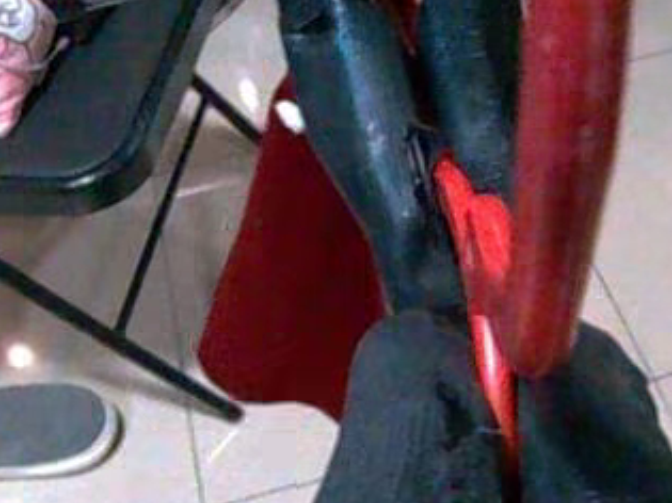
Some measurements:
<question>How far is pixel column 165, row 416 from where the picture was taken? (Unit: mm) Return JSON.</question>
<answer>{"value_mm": 1024}</answer>
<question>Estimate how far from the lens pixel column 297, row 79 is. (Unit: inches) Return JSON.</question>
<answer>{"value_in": 5.3}</answer>
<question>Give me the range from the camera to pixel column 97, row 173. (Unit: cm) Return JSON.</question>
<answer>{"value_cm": 80.9}</answer>
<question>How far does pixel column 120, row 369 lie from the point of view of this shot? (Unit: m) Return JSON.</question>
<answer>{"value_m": 1.081}</answer>
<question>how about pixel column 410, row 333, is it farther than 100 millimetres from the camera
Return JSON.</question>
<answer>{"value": false}</answer>
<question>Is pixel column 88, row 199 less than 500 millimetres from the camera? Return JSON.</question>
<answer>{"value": false}</answer>
